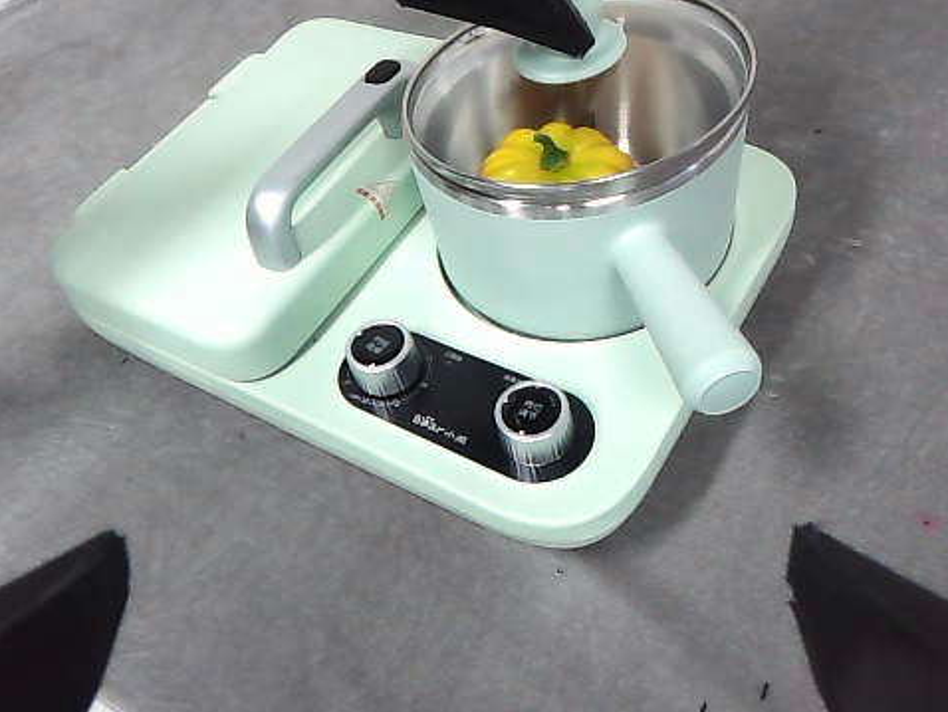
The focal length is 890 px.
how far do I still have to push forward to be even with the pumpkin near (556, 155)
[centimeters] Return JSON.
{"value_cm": 29.2}
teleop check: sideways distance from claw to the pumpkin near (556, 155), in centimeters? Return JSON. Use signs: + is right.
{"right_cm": 4.4}
